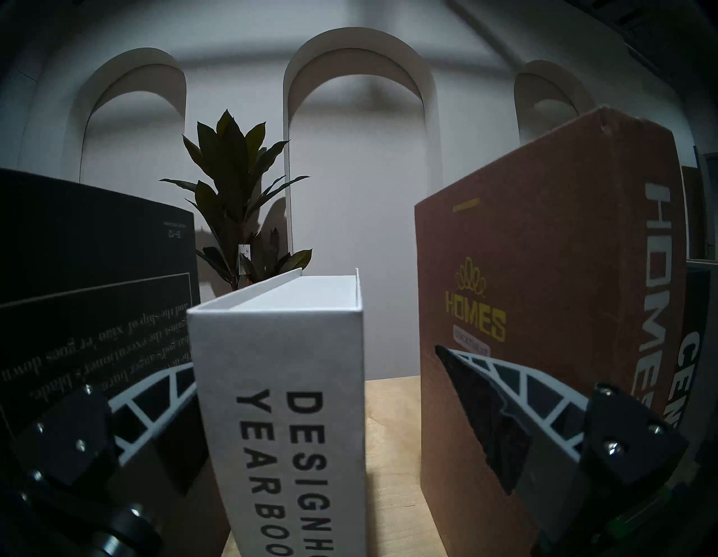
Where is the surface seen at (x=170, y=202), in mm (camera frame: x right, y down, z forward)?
(-986, -399, 1379)

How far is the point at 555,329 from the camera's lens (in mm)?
80

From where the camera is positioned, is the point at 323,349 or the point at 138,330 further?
the point at 138,330

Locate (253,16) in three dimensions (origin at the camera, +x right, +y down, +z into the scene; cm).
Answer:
(-52.1, -137.8, 118.4)

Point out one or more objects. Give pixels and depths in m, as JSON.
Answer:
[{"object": "black book", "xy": [96, 312], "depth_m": 0.103}]

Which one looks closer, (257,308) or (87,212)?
(257,308)

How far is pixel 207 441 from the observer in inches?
2.83

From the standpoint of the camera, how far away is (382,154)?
1507mm

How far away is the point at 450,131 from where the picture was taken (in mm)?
1355

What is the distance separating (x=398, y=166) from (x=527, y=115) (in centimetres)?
100.5

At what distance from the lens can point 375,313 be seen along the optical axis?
61.82 inches

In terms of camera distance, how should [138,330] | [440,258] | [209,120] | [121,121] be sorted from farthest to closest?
[121,121] > [209,120] > [440,258] > [138,330]

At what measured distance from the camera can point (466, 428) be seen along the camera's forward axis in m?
0.147

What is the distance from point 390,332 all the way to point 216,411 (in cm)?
156.6

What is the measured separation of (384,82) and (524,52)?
93.1 cm

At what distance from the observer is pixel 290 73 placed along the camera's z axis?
1324 millimetres

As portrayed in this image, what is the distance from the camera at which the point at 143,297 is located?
136mm

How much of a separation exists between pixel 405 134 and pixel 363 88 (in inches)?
14.15
